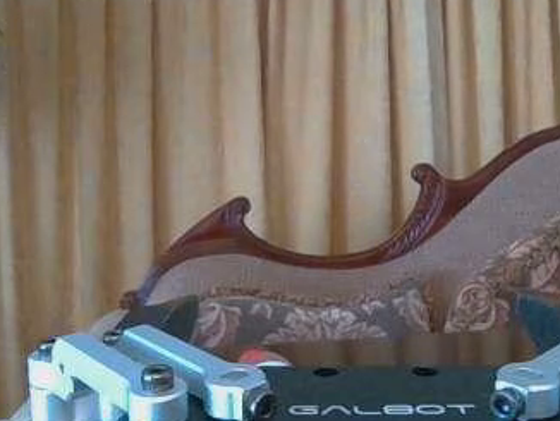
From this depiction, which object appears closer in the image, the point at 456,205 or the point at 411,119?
the point at 456,205

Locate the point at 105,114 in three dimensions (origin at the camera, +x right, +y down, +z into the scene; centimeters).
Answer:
(-63.1, -35.3, 249.0)

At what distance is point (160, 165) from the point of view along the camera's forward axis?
8.290ft

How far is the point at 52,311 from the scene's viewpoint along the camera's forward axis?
255.3 centimetres

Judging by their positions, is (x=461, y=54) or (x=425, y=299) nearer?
(x=425, y=299)

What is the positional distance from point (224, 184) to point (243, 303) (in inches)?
33.55

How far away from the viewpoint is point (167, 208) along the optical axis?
8.353 ft

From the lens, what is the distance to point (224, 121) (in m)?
2.519

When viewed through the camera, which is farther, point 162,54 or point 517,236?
point 162,54

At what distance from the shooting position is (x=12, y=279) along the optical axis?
2.483 meters

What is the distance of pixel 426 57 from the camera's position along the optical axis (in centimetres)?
248.6

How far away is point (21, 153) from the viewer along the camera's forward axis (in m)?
2.481

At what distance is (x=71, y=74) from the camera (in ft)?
8.096

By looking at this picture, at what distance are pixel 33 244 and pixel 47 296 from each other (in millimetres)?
195

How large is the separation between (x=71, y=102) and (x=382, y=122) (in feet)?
3.739

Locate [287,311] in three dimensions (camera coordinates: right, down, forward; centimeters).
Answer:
(2.3, 25.9, 178.4)

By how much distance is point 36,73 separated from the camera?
2.459 m

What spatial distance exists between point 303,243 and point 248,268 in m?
0.621

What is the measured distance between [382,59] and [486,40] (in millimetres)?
432

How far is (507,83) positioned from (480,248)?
91.4 cm

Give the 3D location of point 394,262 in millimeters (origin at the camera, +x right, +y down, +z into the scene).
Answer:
(342, 151, 2023)
